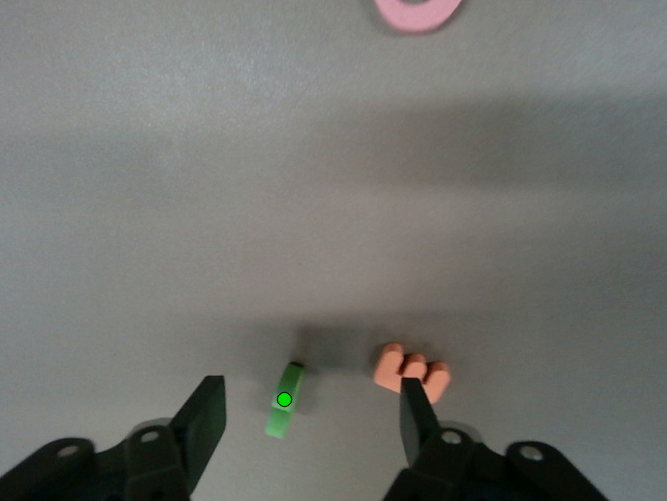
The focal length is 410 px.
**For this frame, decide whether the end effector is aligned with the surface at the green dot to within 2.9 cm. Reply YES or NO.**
YES

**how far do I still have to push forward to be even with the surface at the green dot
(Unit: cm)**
2.1 cm

